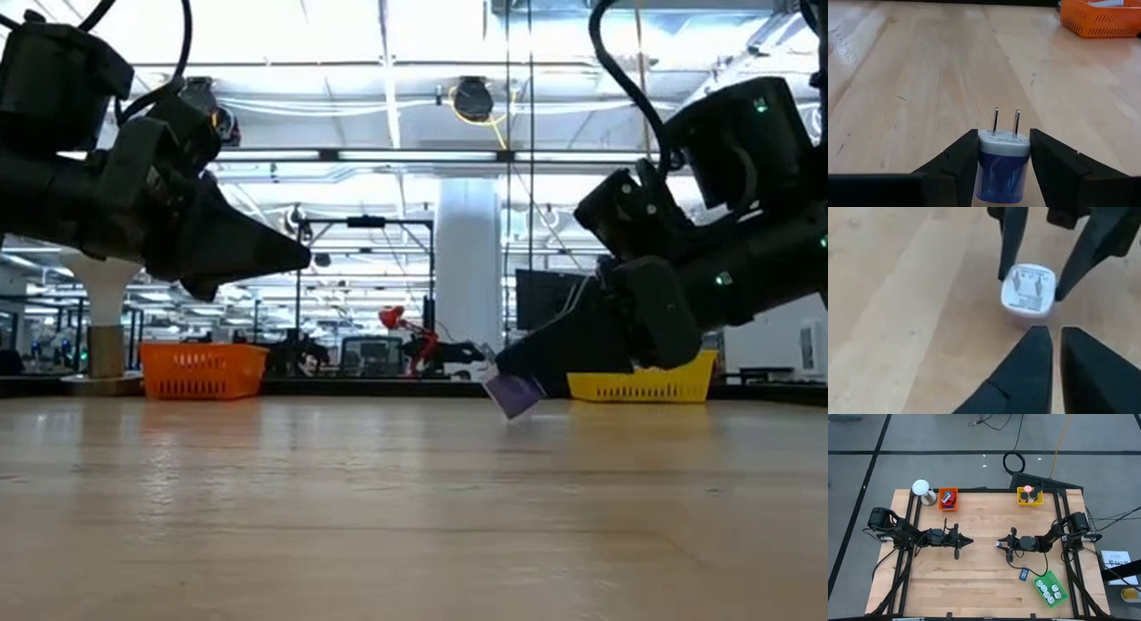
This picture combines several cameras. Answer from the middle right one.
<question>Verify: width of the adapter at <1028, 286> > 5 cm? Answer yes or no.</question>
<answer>No.</answer>
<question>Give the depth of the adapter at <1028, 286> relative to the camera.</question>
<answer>0.249 m.</answer>
